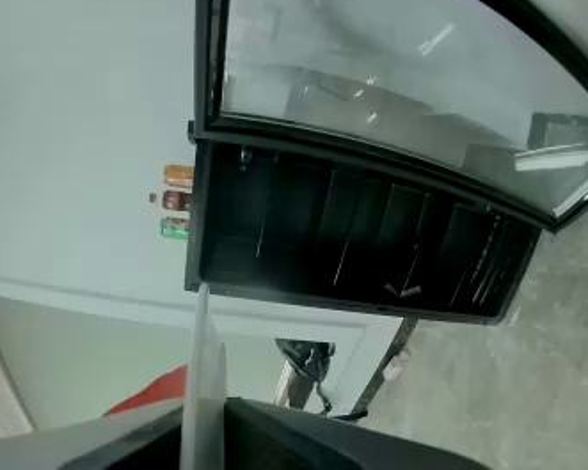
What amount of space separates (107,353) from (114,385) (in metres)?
0.284

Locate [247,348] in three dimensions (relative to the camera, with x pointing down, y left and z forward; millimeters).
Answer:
(575, 217, 1266)

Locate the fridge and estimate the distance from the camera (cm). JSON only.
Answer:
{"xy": [366, 235], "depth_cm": 99.2}

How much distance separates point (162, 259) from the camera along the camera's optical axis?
924mm

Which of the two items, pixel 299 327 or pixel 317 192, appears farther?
pixel 299 327

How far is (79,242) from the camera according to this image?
831 millimetres

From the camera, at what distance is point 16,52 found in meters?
0.528

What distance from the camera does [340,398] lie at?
135.4 cm

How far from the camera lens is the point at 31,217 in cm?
75.3

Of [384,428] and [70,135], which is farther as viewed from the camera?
[384,428]

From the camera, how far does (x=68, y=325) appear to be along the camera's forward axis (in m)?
1.071

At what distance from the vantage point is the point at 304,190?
89.4cm

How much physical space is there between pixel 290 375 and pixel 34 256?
4.670ft

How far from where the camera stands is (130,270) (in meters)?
0.916

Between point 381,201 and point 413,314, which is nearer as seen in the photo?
point 413,314

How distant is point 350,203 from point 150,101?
0.725 m

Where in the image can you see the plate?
(199,405)

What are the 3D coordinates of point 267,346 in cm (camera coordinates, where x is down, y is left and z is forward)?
(56.5, 11.9, 128.5)

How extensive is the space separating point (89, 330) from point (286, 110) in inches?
56.40
